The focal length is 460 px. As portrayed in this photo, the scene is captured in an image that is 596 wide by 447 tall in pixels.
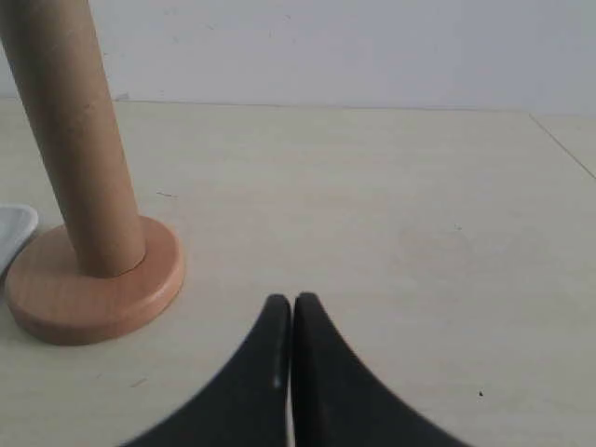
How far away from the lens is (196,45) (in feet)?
2.024

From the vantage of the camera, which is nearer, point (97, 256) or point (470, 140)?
point (97, 256)

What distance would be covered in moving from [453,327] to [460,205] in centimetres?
16.8

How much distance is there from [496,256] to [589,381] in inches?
4.89

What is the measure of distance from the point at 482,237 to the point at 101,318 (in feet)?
1.073

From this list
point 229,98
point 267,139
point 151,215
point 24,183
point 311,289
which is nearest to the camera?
point 311,289

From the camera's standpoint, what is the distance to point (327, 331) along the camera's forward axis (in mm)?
96

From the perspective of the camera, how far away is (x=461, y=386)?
0.296m

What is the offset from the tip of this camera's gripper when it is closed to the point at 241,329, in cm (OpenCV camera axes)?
(-3.8, 5.7, 20.8)

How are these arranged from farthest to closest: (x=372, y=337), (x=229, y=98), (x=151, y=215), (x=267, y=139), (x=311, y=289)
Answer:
(x=229, y=98) → (x=267, y=139) → (x=151, y=215) → (x=311, y=289) → (x=372, y=337)

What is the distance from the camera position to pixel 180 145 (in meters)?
0.559

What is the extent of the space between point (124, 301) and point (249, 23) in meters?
0.414

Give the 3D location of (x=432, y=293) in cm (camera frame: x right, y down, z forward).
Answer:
(10.7, 7.1, 36.3)

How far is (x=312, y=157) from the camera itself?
0.542 meters

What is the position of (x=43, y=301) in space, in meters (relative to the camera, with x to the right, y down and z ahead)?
(-0.176, 0.068, 0.322)

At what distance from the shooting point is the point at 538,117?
662mm

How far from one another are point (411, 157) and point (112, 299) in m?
0.369

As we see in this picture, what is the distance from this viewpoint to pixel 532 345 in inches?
12.77

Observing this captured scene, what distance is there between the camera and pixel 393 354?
0.314 meters

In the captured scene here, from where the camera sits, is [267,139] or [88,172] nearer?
[88,172]

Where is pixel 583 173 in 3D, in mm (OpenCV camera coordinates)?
(330, -35, 532)

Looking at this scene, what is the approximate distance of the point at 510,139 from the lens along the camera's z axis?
600mm

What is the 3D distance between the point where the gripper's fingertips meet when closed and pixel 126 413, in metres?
0.206

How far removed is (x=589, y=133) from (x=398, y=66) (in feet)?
0.896

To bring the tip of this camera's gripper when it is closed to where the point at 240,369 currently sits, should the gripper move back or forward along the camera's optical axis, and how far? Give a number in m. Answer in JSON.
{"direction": "back", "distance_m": 0.040}

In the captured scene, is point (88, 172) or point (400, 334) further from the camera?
point (400, 334)

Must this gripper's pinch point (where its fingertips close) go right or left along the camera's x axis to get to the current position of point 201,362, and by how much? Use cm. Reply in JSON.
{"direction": "left", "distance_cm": 6.2}
